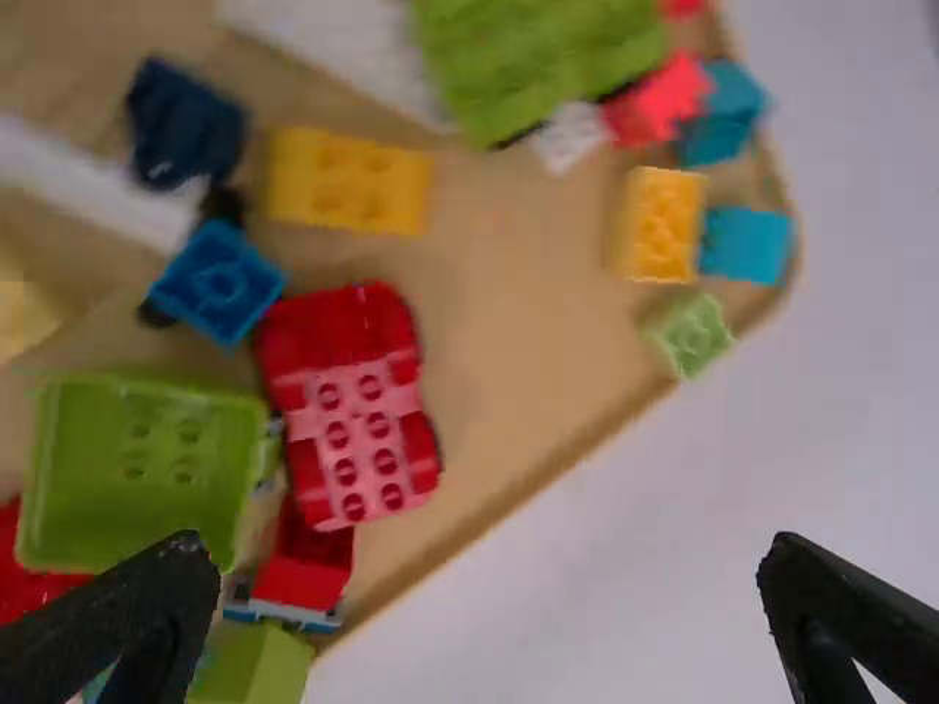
Tell me if the red car-shaped block at x=355, y=404 is up or down from the yellow brick at x=348, y=178 in this photo.
down

To keep away from the yellow brick at x=348, y=178, should the gripper head left or head right?
right

Please indicate whether the robot's gripper is to the left or right of the red car-shaped block at x=355, y=404 in the image.
right

